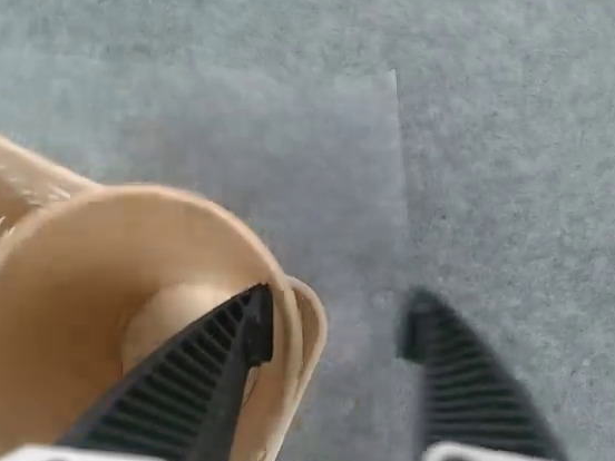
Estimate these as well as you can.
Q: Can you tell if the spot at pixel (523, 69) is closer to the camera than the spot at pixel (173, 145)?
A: No
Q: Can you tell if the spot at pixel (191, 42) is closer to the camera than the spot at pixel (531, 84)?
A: Yes
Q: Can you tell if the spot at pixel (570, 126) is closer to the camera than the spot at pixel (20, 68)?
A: No
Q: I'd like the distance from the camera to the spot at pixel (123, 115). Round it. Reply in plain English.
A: Looking through the camera, the spot at pixel (123, 115) is about 13 in away.
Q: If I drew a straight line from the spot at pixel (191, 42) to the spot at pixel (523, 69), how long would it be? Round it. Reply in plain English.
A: The spot at pixel (191, 42) and the spot at pixel (523, 69) sit about 11 in from each other.
